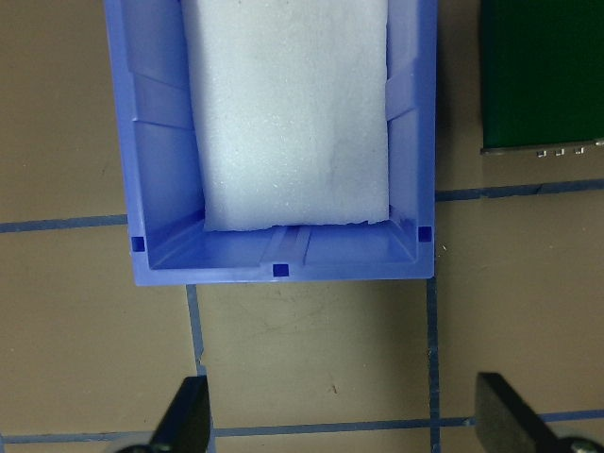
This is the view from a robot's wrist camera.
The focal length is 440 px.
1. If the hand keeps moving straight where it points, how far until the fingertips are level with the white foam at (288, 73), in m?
Around 0.229 m forward.
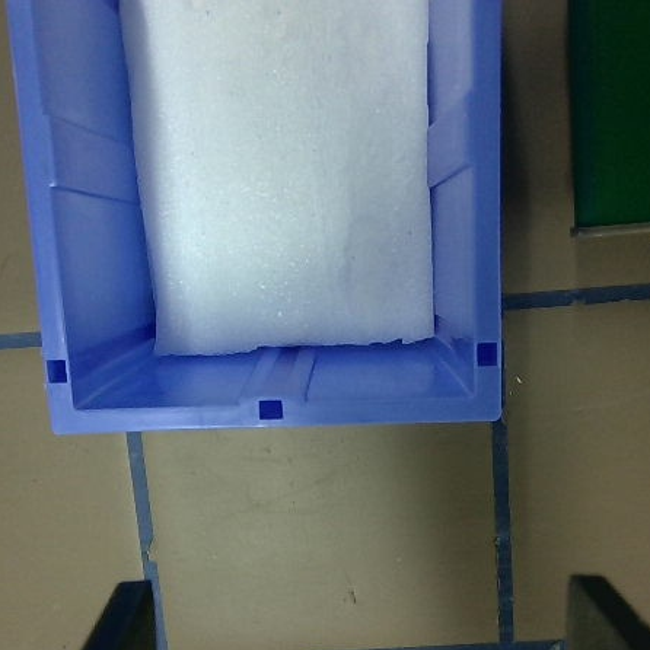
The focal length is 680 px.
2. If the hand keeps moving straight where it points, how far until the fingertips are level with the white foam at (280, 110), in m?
Around 0.239 m forward.
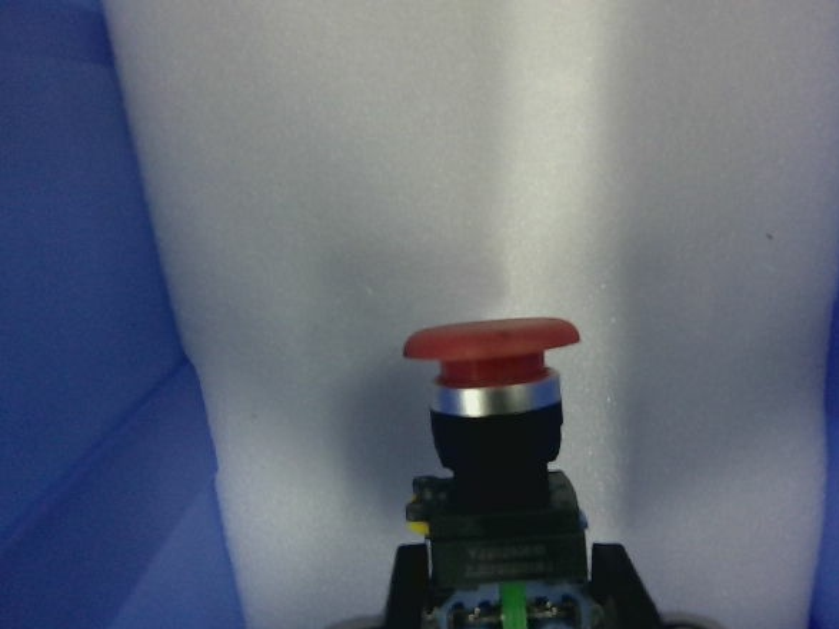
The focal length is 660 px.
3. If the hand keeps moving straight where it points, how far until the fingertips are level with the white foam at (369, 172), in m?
Around 0.013 m forward.
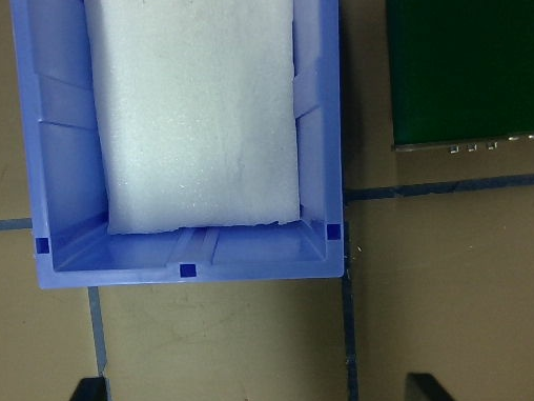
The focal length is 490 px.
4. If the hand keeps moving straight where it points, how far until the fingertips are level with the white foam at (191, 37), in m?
Around 0.261 m forward.
